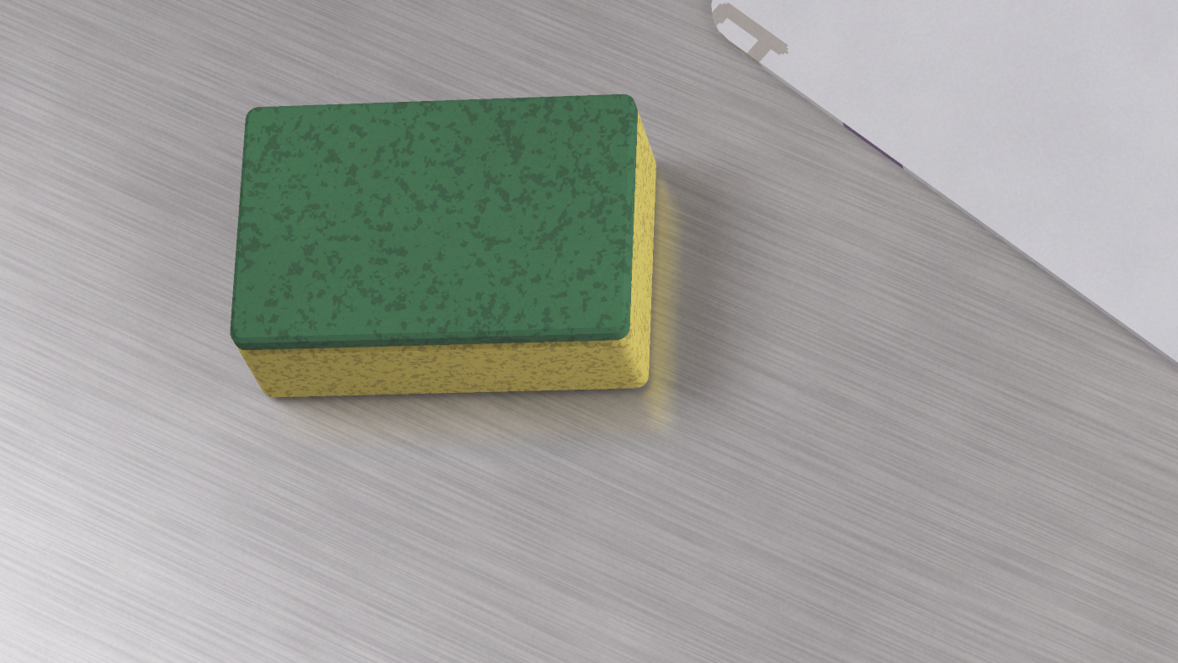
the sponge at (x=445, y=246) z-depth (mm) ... 1058
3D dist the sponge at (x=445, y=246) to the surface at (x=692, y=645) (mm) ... 104
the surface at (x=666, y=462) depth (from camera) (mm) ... 1068
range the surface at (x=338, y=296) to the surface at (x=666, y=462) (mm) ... 83
